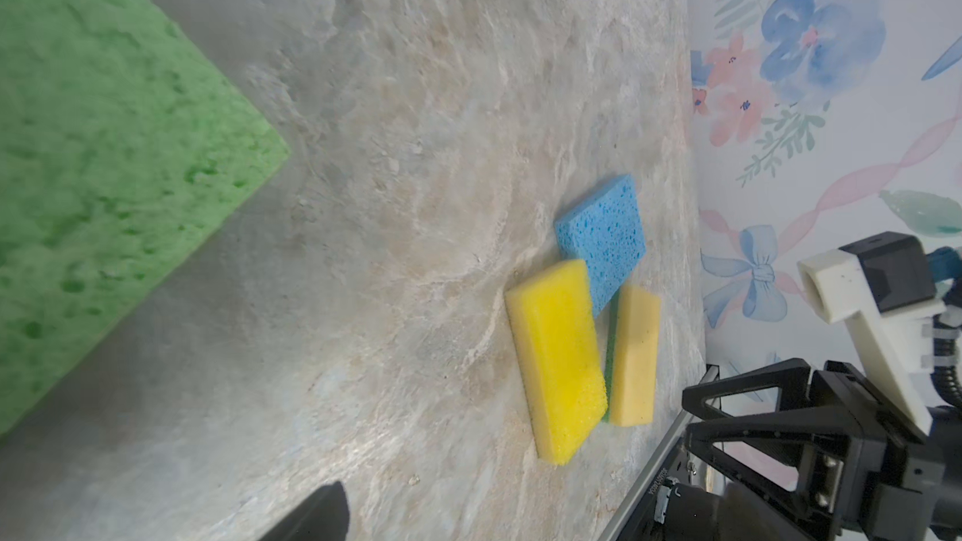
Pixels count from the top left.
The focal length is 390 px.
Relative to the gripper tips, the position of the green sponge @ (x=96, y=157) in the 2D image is higher.
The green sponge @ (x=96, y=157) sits 13.1 centimetres from the gripper's fingertips.
